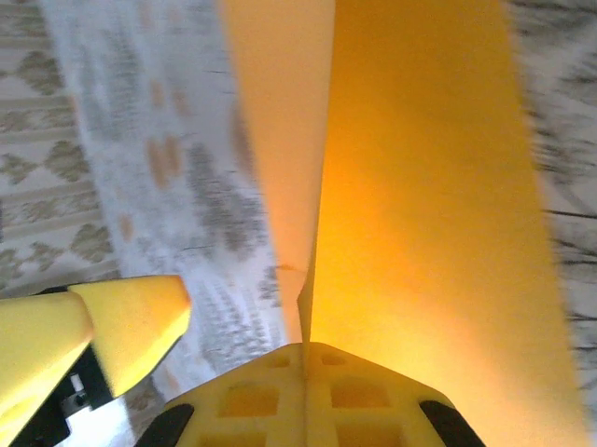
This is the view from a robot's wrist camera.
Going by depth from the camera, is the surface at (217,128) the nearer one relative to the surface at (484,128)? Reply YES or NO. NO
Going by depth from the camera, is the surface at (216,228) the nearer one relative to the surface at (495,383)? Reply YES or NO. NO
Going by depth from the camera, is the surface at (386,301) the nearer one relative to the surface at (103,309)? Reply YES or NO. YES
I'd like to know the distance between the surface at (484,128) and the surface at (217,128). 127 millimetres
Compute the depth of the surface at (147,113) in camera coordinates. 252 millimetres
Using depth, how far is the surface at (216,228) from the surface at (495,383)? 156 millimetres
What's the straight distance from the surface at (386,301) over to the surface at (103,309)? 112 millimetres
